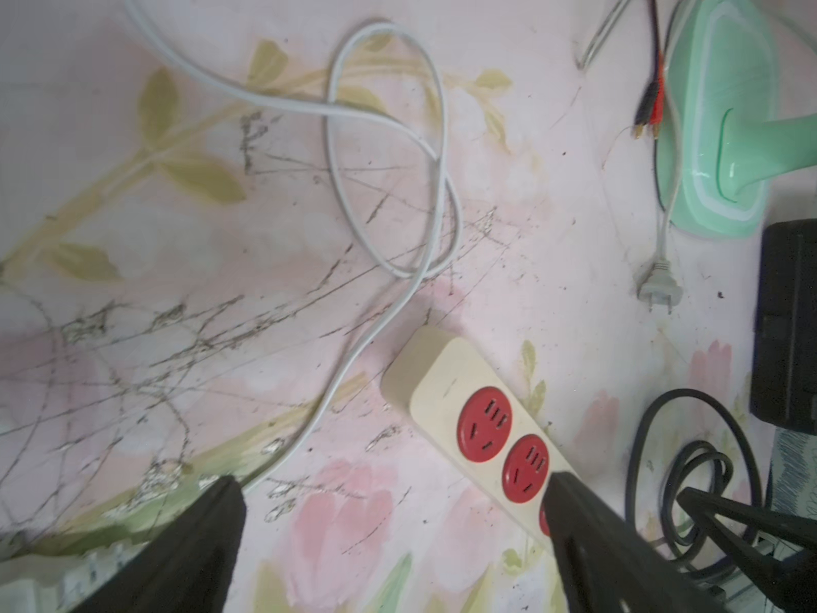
How much space is there between your fingertips and the white plug at (661, 289)?
Distance is 29.4 centimeters.
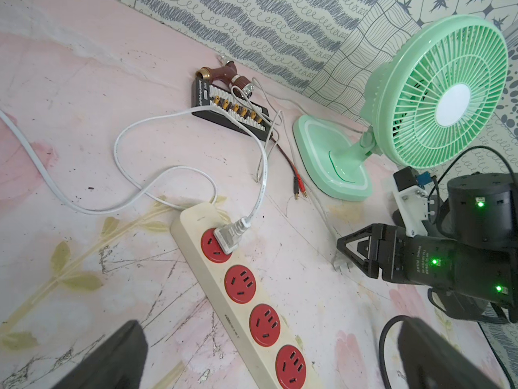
How much space is there between your fingertips and the green fan at (434, 90)?
Distance is 41.0 centimeters.
